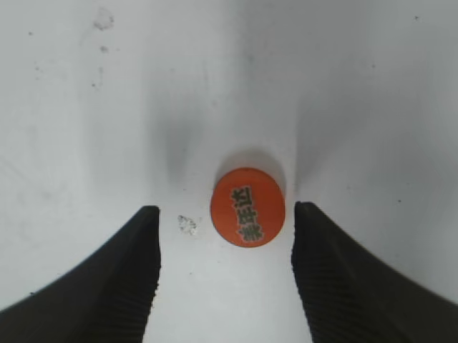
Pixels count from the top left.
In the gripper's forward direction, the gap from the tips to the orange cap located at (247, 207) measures 10 mm.
